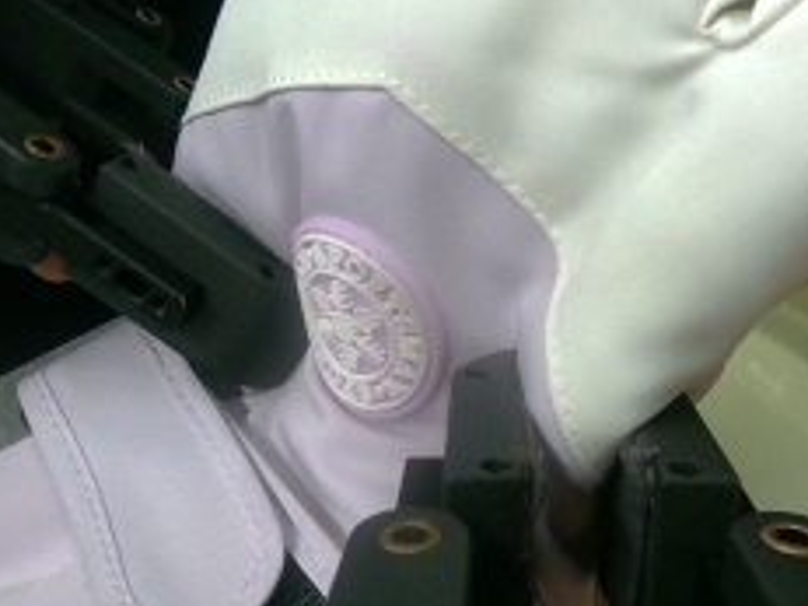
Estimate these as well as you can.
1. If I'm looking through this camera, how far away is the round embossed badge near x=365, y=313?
99 millimeters
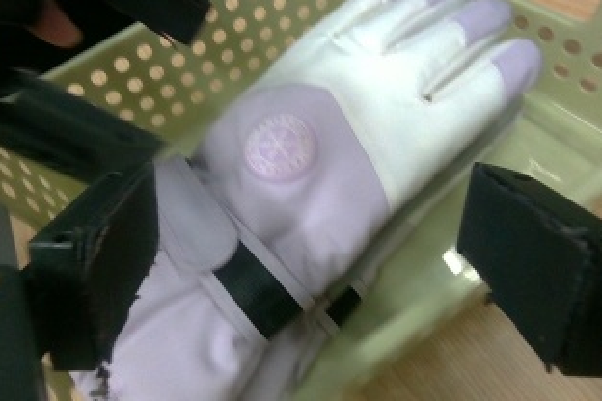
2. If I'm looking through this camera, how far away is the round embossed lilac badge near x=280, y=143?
168 millimeters
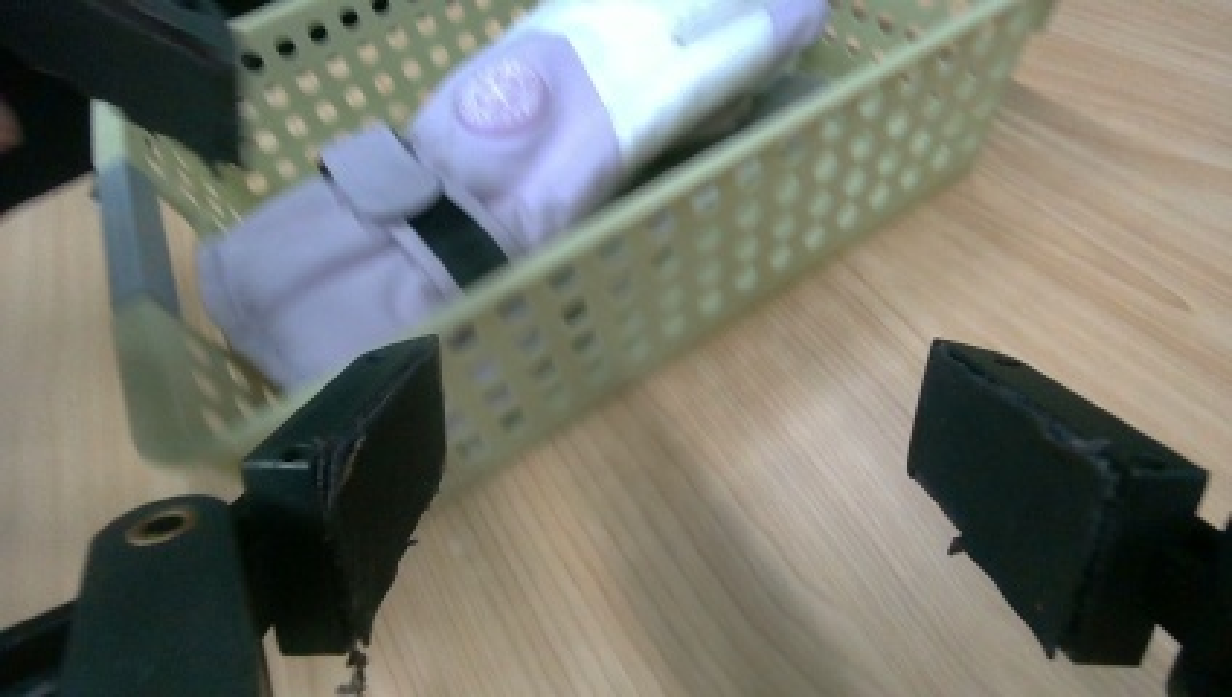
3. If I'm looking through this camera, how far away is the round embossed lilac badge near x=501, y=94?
205 millimeters
